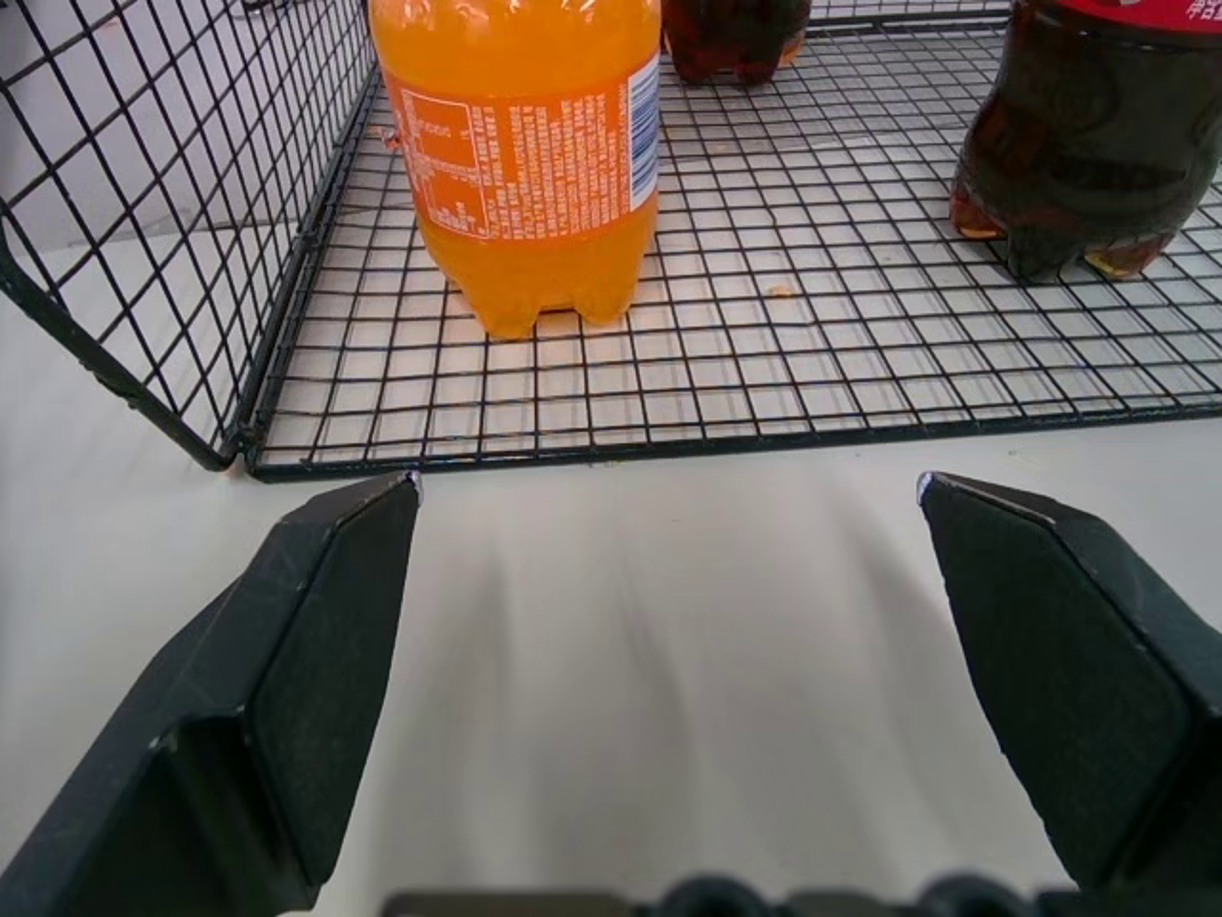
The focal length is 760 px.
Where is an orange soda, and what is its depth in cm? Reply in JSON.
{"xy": [524, 100], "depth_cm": 15.5}
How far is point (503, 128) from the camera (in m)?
0.159
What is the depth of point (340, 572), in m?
0.076
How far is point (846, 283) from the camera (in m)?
0.220
